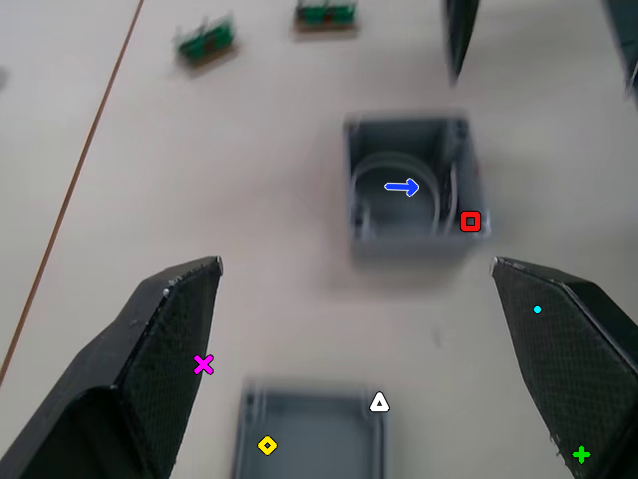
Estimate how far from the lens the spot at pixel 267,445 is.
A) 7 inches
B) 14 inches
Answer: A
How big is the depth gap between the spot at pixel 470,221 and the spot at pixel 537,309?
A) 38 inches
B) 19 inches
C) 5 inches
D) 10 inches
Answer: C
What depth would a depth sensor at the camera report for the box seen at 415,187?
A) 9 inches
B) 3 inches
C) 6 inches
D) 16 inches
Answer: A
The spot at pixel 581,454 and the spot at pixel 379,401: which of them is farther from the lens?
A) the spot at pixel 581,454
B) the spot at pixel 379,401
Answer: B
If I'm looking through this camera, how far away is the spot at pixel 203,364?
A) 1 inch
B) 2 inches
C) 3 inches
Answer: C
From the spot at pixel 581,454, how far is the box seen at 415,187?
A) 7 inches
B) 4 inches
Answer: A
